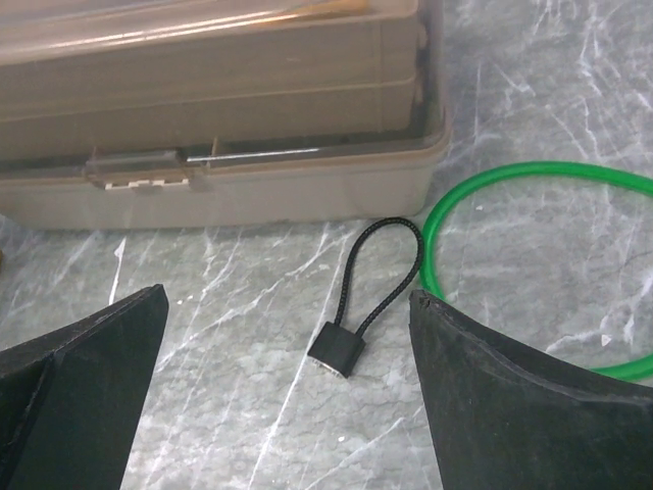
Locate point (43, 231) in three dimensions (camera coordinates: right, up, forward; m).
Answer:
(-0.298, 0.015, 0.447)

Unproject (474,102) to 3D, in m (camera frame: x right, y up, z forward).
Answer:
(0.143, 0.138, 0.435)

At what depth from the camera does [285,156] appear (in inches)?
11.97

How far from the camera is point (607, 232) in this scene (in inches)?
14.17

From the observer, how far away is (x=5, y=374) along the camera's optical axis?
7.2 centimetres

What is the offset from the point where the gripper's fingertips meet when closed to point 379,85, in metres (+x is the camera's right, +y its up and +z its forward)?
(0.045, 0.111, 0.111)

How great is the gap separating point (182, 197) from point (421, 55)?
0.673 feet

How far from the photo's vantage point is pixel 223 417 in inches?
13.34

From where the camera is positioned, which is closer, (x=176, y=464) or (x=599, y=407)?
(x=599, y=407)

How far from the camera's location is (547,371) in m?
0.082

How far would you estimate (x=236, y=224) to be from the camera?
39.5cm

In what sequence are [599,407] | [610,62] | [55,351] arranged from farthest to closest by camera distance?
[610,62] > [55,351] > [599,407]

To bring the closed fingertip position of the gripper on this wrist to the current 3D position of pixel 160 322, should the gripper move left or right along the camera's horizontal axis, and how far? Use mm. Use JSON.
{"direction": "left", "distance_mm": 41}

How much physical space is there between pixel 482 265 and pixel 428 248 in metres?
0.044

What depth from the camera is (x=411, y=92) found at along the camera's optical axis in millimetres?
263

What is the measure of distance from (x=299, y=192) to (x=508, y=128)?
0.700ft

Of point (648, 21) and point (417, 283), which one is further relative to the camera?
point (648, 21)

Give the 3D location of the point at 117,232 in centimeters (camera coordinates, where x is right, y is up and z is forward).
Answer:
(-20.8, 1.3, 43.0)

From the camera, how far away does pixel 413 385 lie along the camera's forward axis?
330mm

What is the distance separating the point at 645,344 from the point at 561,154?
16.8 centimetres

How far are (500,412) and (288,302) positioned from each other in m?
0.298

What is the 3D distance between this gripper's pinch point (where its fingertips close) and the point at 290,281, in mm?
234

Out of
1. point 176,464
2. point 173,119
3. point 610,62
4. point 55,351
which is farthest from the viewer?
point 610,62

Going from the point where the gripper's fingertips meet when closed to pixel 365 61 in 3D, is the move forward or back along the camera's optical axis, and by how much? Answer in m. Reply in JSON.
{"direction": "forward", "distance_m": 0.098}

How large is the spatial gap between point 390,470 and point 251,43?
0.286m

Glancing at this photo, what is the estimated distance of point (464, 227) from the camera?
1.247 feet

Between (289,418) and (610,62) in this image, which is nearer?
(289,418)
